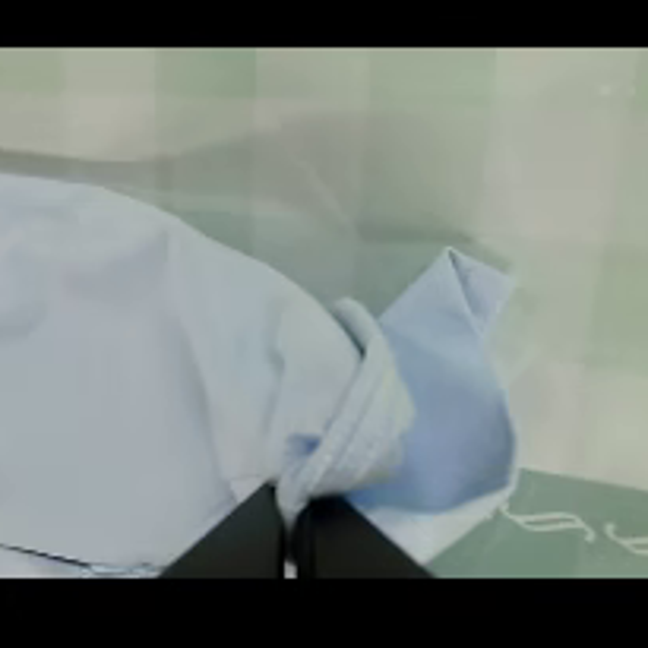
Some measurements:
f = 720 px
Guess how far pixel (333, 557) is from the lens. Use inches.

Around 5.5 in.

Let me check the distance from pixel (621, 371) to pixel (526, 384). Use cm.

~3.0 cm

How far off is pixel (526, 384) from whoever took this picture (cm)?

Close to 25.4 cm.

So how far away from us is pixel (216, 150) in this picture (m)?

Depth: 0.266 m.

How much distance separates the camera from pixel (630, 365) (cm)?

It's roughly 24.2 cm from the lens.

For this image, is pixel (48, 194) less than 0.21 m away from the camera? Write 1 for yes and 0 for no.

0

